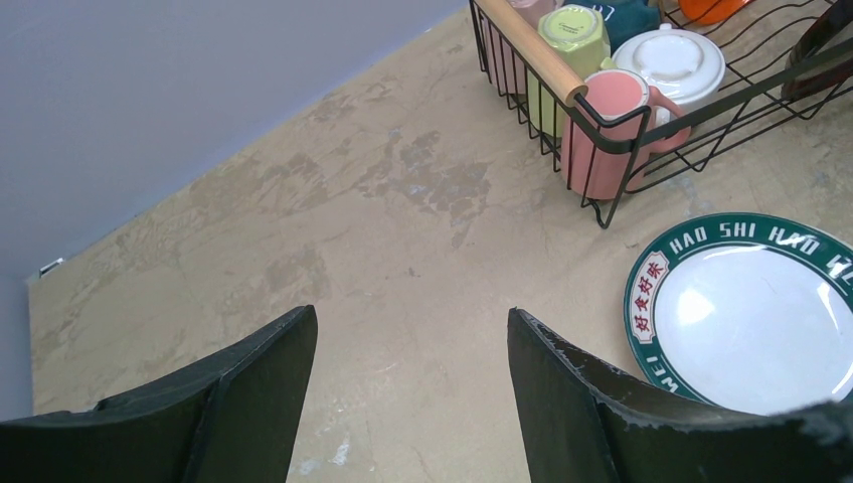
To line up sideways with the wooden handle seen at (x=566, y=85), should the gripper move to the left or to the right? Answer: right
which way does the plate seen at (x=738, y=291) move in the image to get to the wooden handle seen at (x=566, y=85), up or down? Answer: up
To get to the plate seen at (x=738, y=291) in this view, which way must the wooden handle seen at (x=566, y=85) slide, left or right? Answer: right
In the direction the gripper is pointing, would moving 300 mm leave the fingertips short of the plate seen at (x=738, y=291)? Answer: No
